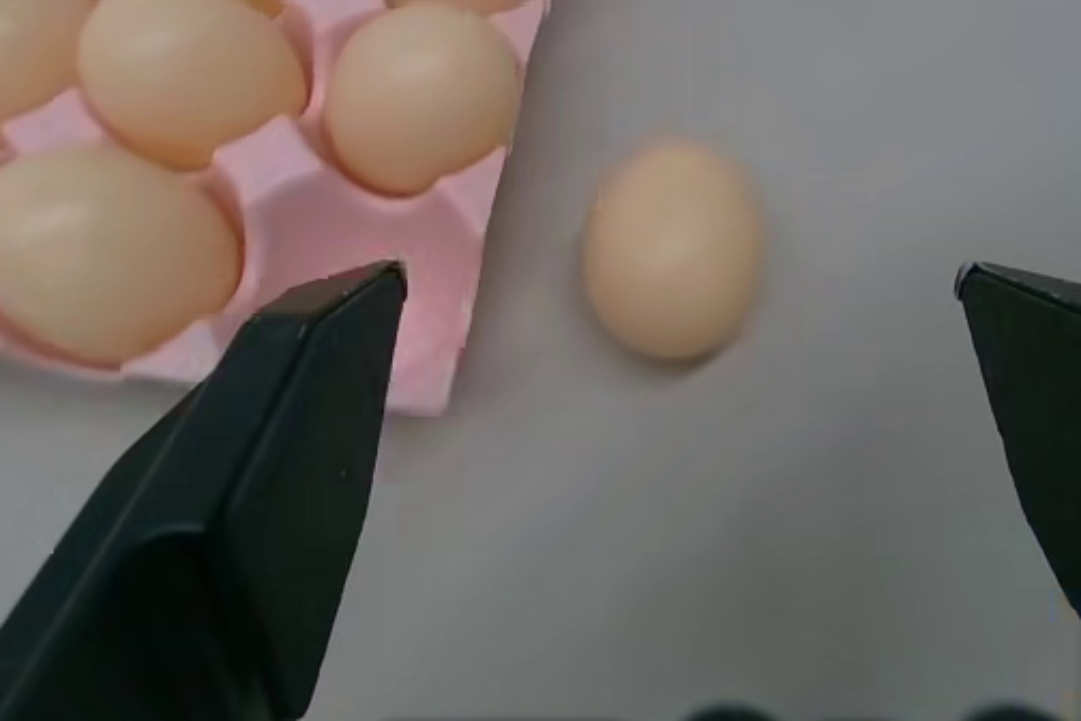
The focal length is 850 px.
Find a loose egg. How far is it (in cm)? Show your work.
Position in the image: (668, 249)
Edge pixels: (672, 138), (672, 361)
Size in the image = 361 - 138 = 223 px
Physical size ≈ 4.5 cm
Distance = focal length * physical size / size in the image = 850 * 4.5 / 223 = 17.2 cm
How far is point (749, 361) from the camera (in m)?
0.174
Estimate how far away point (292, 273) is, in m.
0.167
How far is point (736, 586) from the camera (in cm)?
14.8
